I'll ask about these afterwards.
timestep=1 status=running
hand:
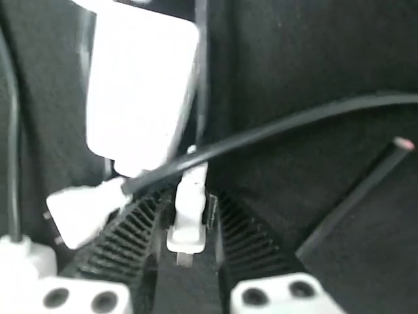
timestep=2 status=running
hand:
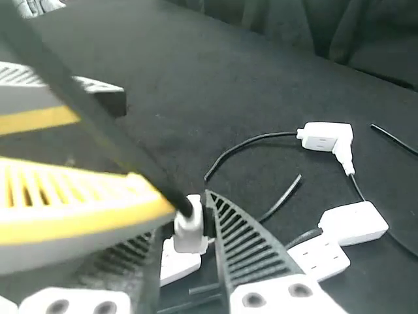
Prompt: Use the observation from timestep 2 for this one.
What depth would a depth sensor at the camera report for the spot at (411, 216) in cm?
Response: 28.6

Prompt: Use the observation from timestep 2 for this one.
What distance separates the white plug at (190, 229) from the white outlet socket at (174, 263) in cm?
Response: 15.1

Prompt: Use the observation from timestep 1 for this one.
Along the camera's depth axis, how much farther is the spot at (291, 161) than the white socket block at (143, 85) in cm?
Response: 2.1

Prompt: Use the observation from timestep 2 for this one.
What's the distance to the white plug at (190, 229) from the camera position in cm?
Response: 11.0

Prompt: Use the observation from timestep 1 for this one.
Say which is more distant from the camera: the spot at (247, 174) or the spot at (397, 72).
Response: spot at (247, 174)

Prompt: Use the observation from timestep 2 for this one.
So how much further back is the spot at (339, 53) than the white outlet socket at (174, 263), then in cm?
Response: 23.0

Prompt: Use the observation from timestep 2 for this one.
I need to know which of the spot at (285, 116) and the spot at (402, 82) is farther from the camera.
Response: spot at (402, 82)

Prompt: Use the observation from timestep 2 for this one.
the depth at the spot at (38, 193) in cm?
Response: 6.7

